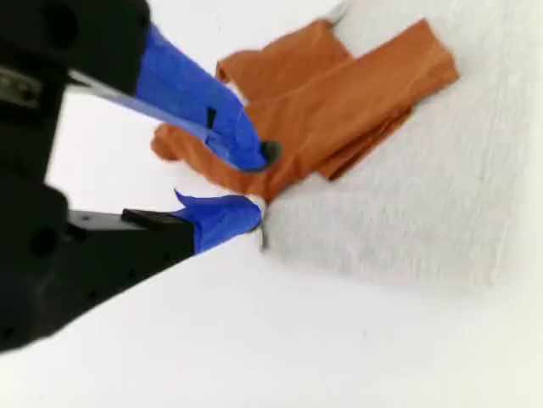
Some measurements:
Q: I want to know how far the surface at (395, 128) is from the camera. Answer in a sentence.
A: In this image, the depth of the surface at (395, 128) is roughly 232 millimetres.
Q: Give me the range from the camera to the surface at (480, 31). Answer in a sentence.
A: The depth of the surface at (480, 31) is 220 millimetres.
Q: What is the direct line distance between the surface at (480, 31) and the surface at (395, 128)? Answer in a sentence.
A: The Euclidean distance from the surface at (480, 31) to the surface at (395, 128) measures 70 millimetres.
